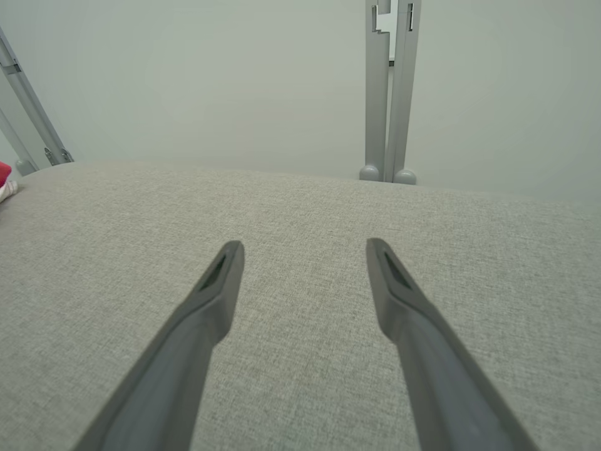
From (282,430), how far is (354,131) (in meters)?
0.539

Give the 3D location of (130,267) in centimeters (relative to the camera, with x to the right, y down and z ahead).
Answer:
(-12.9, 3.2, 23.0)

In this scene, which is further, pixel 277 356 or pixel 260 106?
pixel 260 106

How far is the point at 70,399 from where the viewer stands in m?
0.152

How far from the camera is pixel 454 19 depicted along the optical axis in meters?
0.426

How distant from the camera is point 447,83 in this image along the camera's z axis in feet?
1.560

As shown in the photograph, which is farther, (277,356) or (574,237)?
(574,237)

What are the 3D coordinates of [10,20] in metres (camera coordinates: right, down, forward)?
(-0.767, -0.542, 0.752)

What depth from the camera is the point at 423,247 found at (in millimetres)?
218

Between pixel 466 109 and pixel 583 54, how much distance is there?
0.150 m

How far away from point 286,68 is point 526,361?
22.25 inches

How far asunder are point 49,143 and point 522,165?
1260mm

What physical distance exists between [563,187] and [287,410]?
0.575m

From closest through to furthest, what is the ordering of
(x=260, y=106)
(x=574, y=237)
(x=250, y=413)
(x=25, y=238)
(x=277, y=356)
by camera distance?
(x=250, y=413), (x=277, y=356), (x=574, y=237), (x=25, y=238), (x=260, y=106)

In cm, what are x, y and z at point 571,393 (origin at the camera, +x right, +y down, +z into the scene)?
(11.9, 7.3, 13.2)

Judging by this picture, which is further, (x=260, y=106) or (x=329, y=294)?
(x=260, y=106)

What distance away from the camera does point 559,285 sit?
18.0cm

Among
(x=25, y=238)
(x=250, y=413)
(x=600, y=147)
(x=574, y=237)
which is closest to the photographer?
(x=250, y=413)

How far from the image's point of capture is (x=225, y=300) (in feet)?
0.276

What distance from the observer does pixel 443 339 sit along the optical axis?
2.82 inches

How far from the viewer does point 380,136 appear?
1.882 feet

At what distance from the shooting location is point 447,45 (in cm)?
44.7

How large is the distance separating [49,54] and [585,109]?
1.152 metres
